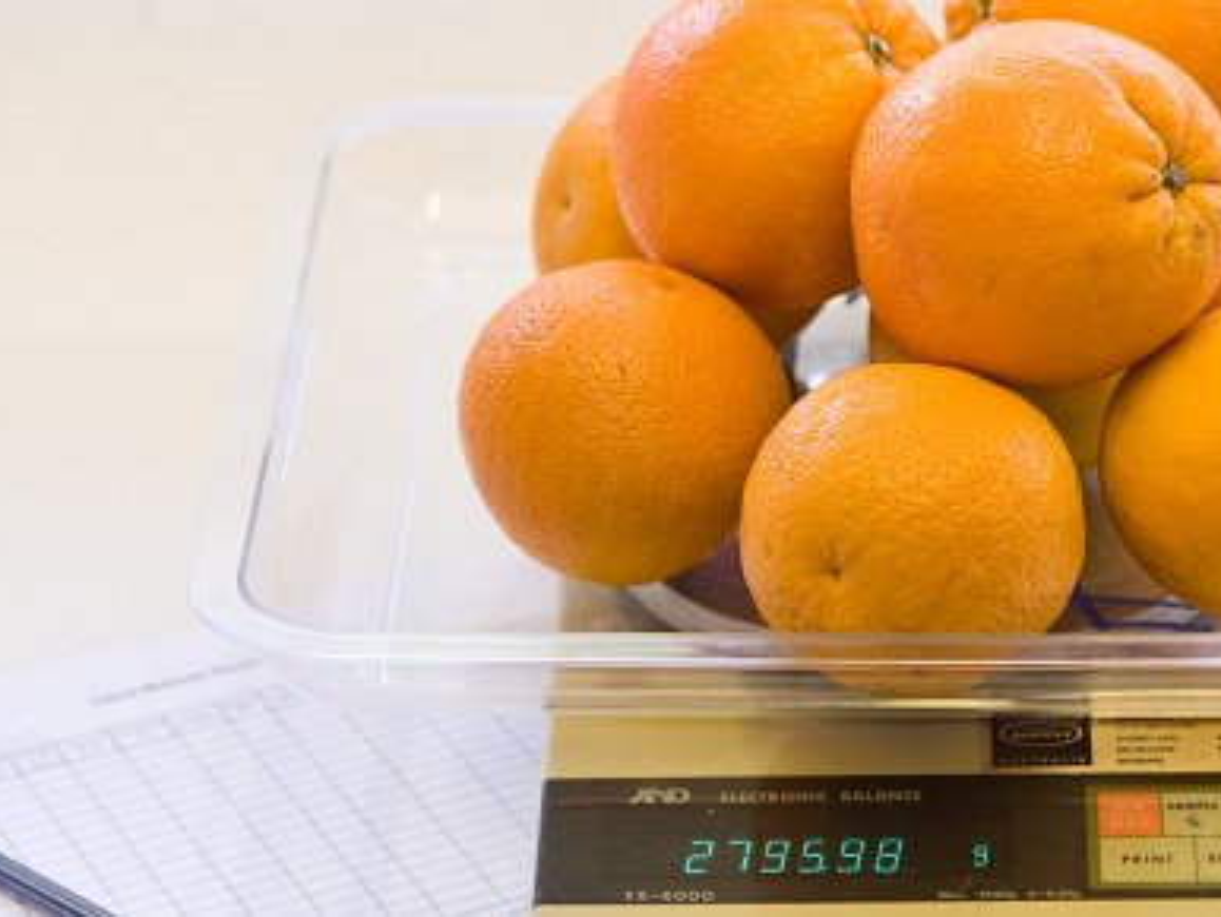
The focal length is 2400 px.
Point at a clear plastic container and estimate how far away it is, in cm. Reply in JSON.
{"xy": [507, 627], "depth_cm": 62.5}
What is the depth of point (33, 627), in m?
0.682
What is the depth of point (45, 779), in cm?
63.3
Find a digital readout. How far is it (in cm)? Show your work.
Position in the image: (801, 845)
Edge pixels: (602, 842), (1010, 849)
Apparent span = √((1010 - 602)² + (849 - 842)²) = 408 px
Physical span ≈ 9.4 cm
Depth = focal length · physical span / apparent span = 2400 · 9.4 / 408 = 55.3 cm
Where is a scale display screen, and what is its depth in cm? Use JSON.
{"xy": [925, 836], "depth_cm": 55.3}
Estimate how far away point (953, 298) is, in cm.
52.8
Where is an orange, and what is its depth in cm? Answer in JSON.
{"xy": [1042, 203], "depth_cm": 51.4}
